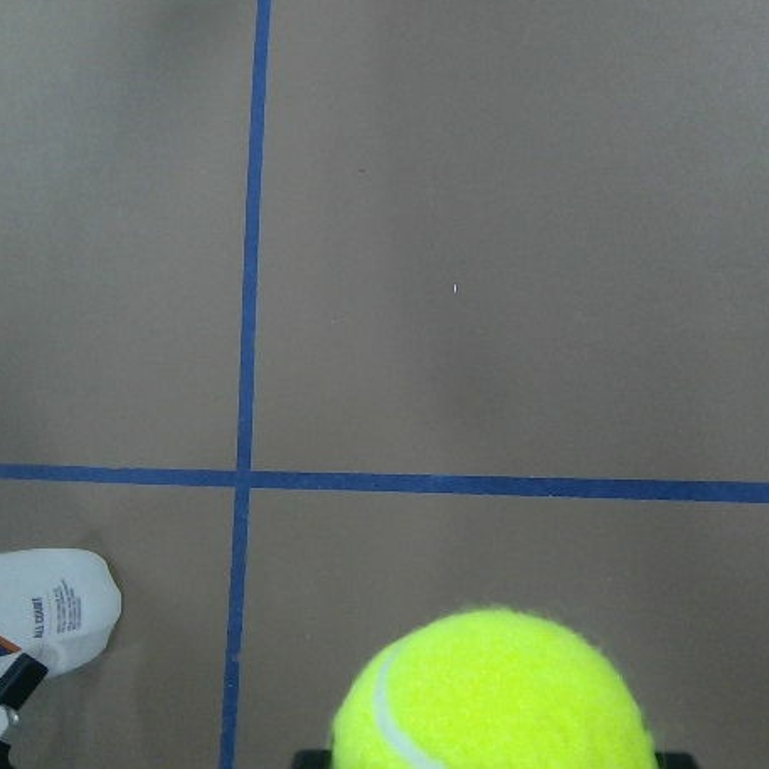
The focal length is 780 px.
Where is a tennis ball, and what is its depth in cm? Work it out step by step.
Location: (487, 689)
Endpoints: (350, 689), (626, 689)
Span in pixels = 626 - 350 = 276 px
Physical span ≈ 5.3 cm
Distance = focal length * physical span / span in pixels = 780 * 5.3 / 276 = 15.0 cm
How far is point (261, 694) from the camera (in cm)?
44.8
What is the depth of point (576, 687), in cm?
14.1
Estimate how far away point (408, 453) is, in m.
0.440
